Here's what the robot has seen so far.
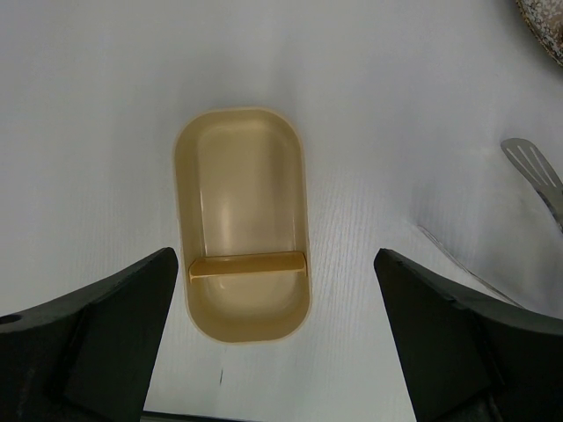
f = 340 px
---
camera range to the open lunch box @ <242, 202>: 308 millimeters
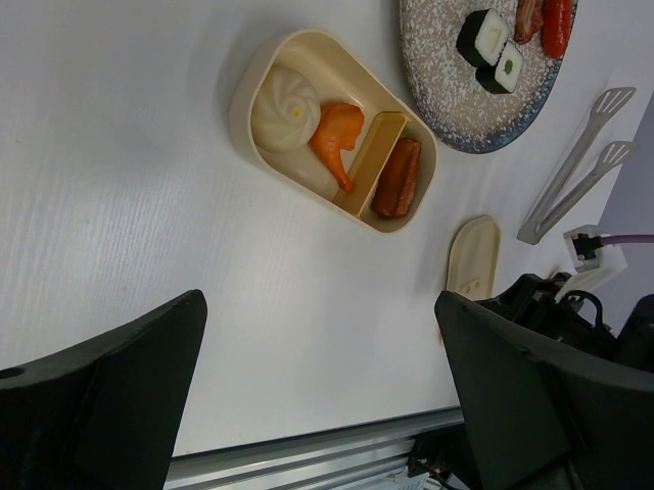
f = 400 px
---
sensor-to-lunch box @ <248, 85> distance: 264 millimeters
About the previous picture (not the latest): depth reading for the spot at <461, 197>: 311 millimeters
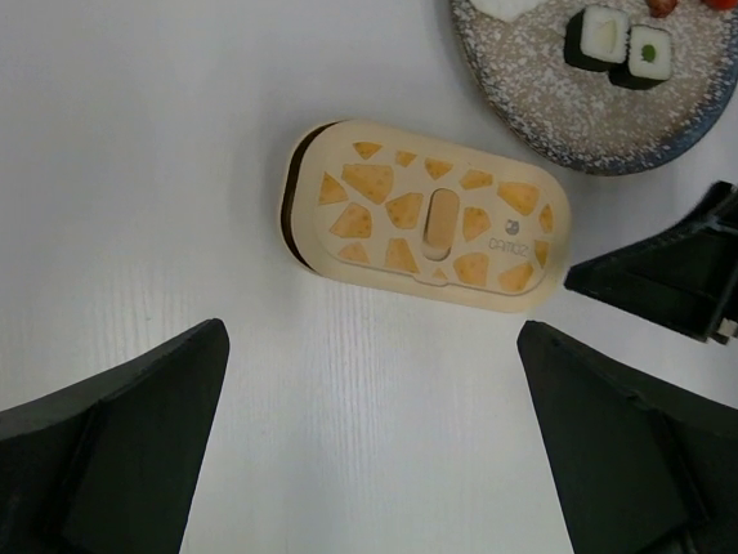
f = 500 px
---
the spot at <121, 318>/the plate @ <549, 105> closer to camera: The spot at <121, 318>
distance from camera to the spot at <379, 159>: 314 millimeters
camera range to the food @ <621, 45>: 372 millimeters
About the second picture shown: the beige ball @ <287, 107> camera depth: 268 millimeters
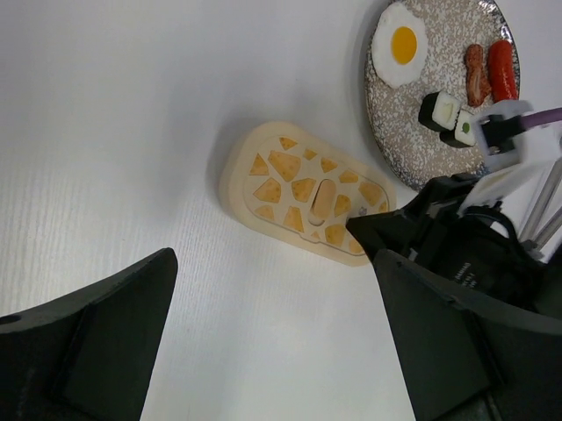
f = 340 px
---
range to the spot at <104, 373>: 87 millimeters
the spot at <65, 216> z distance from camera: 283 millimeters
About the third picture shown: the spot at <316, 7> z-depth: 347 millimeters
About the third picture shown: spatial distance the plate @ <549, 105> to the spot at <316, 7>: 190 millimeters
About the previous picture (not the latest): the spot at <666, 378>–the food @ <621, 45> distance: 281 millimeters
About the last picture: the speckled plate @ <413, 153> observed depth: 428 millimeters
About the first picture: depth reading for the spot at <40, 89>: 296 millimeters
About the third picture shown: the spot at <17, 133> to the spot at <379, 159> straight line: 223 millimeters
